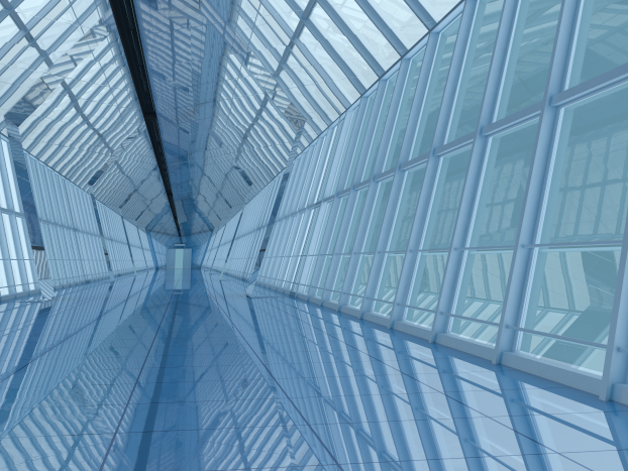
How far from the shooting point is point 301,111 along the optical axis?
20486 mm

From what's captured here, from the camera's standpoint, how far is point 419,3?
1184 centimetres

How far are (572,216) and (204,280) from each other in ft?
56.1

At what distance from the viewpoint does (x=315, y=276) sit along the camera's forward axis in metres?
19.7

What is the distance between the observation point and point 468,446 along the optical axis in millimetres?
4499

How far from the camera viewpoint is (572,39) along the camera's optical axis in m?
7.89

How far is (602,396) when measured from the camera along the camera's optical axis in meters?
5.79

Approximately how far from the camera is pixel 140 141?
69.7 feet

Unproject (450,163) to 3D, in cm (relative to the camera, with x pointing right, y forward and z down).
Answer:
(431, 2748, -219)

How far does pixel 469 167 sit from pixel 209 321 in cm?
536

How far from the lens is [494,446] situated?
14.7 feet

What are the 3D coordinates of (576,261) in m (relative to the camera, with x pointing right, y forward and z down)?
(8.91, 30.46, 0.84)

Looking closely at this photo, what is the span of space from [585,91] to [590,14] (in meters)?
30.9

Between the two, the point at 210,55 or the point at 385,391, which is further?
the point at 210,55

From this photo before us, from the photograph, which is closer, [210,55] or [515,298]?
[515,298]

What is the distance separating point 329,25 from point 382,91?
233 inches

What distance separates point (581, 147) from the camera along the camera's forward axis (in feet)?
105

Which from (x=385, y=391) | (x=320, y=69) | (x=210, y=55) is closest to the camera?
(x=385, y=391)

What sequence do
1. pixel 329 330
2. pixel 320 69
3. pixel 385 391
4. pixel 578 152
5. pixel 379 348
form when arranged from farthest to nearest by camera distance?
1. pixel 578 152
2. pixel 320 69
3. pixel 329 330
4. pixel 379 348
5. pixel 385 391

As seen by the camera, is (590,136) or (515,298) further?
(590,136)

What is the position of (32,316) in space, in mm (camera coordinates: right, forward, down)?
(-4683, 15478, 1242)

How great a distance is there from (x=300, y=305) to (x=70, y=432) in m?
13.0

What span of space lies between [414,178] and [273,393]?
70.0ft
